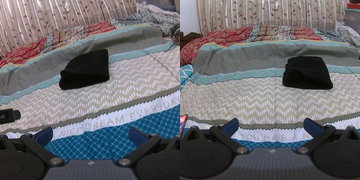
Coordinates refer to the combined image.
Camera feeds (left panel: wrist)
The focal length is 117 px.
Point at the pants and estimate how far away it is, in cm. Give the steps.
Pixel: (85, 70)
Opposite edges: (60, 76), (108, 64)
Apparent size = sqrt((108 - 60)^2 + (76 - 64)^2) = 49 px
Actual size: about 20.2 cm
Depth = focal length * actual size / apparent size = 117 * 20.2 / 49 = 48.2 cm
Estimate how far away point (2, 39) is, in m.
1.118
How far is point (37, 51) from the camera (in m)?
1.004
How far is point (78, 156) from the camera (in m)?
0.229
